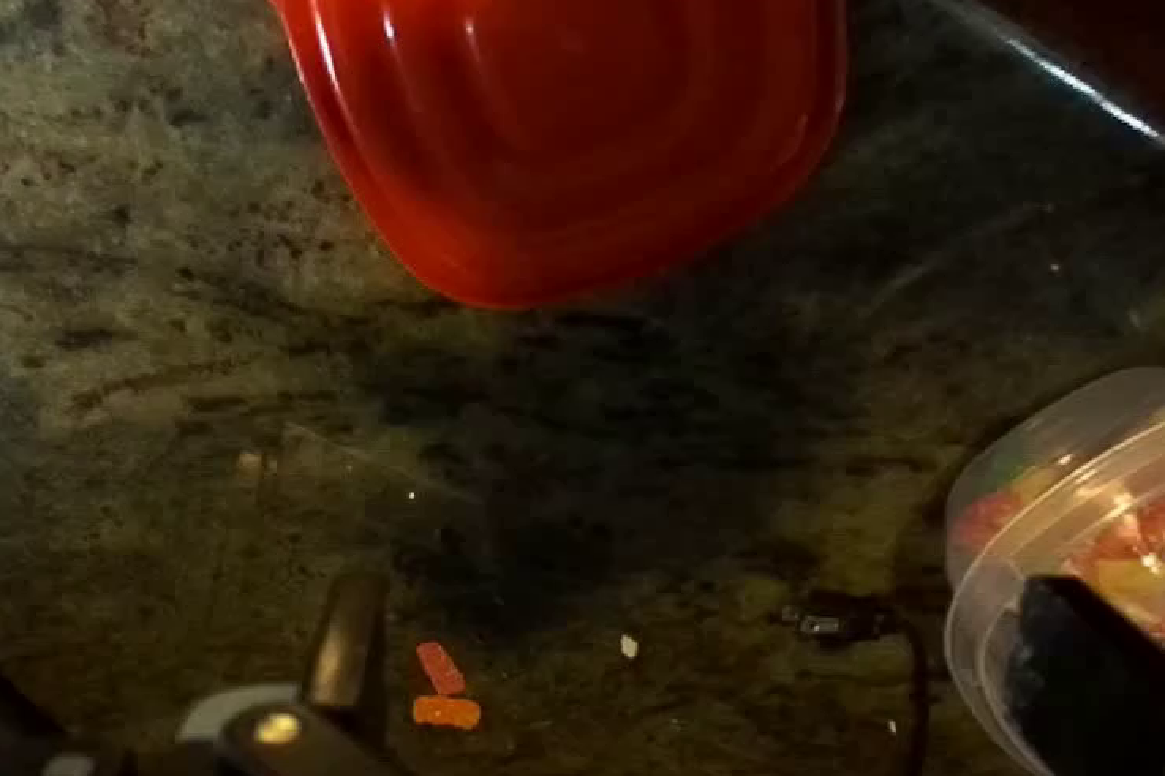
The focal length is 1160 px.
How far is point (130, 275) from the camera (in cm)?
38.5
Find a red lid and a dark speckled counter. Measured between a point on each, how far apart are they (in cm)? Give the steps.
Red lid: pixel (561, 95), depth ≈ 35.1 cm
Dark speckled counter: pixel (10, 335), depth ≈ 39.4 cm
Difference in the image plane ≈ 19.6 cm
Depth difference = 39.4 - 35.1 = 4.3 cm
Distance = √(difference in the image plane² + depth difference²) = √(19.6² + 4.3²) = 20.1 cm
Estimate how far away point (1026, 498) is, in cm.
39.8
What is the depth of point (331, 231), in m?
0.380
